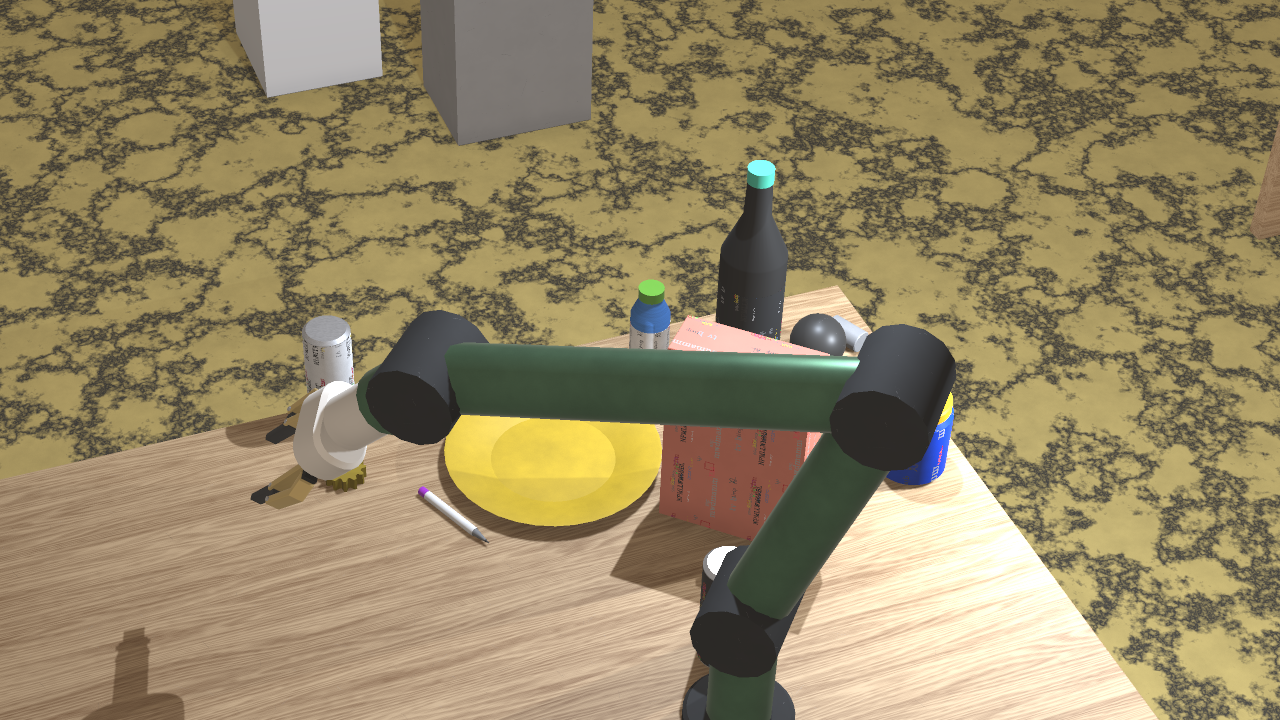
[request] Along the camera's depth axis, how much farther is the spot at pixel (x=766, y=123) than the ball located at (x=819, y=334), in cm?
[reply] roughly 180 cm
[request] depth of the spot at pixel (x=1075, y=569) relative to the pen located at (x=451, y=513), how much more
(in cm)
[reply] roughly 106 cm
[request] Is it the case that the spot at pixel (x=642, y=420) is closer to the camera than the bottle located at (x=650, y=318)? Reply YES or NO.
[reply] YES
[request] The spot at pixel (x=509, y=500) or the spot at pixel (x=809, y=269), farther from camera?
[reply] the spot at pixel (x=809, y=269)
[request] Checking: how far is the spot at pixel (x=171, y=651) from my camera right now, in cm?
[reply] roughly 218 cm
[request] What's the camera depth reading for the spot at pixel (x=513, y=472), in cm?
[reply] roughly 239 cm
